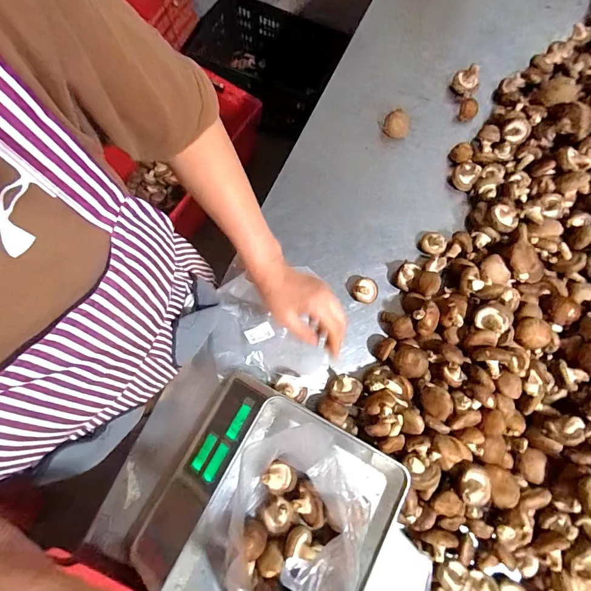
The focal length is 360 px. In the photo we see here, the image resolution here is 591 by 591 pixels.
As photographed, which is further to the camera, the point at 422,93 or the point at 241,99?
the point at 241,99

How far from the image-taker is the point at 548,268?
0.658m

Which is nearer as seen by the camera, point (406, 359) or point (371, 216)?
point (406, 359)

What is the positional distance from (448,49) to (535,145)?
0.297 m

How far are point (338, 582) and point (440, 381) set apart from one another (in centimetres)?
32.8

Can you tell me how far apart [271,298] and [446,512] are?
1.389 feet

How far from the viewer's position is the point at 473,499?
20.16 inches

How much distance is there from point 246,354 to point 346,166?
0.436 m

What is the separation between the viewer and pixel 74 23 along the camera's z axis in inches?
8.36

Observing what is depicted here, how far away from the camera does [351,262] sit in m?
0.707

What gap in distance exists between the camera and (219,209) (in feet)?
1.472

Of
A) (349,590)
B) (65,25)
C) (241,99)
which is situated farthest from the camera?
(241,99)

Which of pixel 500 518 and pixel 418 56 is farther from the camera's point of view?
pixel 418 56

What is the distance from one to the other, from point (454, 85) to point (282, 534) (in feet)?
2.953

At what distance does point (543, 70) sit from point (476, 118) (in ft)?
0.573

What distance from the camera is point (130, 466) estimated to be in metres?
0.607

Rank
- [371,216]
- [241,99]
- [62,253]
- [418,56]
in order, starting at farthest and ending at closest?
[241,99] > [418,56] > [371,216] > [62,253]

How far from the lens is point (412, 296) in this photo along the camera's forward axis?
26.31 inches

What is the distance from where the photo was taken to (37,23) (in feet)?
0.634

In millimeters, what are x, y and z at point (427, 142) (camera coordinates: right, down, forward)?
(280, -325, 770)

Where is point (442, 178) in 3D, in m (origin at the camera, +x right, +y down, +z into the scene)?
(0.306, -0.243, 0.755)

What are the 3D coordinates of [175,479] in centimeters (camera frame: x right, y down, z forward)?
(-19.2, 29.3, 57.9)

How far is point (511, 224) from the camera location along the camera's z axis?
65.6 centimetres
